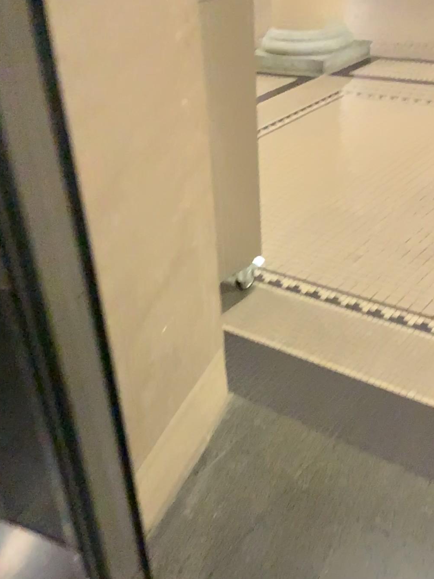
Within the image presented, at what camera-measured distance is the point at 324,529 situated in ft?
4.95

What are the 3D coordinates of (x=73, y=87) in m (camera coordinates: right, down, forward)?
(-0.21, -0.29, 1.02)

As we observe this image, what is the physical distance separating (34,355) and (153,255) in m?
0.53

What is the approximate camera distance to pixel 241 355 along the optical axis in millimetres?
2096

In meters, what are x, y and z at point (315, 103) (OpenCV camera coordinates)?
(0.63, -1.19, 4.48)

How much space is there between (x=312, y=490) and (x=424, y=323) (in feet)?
2.78

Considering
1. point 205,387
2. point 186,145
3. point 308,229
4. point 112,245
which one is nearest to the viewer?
point 112,245

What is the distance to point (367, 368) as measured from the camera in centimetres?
203

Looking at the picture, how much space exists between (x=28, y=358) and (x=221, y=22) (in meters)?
1.38

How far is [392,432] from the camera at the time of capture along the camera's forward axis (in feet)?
5.83

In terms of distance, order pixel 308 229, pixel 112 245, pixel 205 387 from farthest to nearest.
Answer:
1. pixel 308 229
2. pixel 205 387
3. pixel 112 245

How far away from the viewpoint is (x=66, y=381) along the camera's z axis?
1.00m

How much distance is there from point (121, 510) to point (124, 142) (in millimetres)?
654

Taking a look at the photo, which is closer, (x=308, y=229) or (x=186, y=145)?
(x=186, y=145)

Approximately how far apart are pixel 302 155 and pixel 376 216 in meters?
0.85

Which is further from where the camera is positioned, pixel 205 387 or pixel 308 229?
pixel 308 229

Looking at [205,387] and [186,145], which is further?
[205,387]

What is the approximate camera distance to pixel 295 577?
1.41 meters

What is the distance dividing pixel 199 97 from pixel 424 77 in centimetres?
402

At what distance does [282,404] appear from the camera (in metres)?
1.90

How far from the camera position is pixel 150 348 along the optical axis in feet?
4.69

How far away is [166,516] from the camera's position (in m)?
1.57

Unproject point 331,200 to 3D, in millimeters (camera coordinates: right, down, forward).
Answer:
(518, -402, 3135)
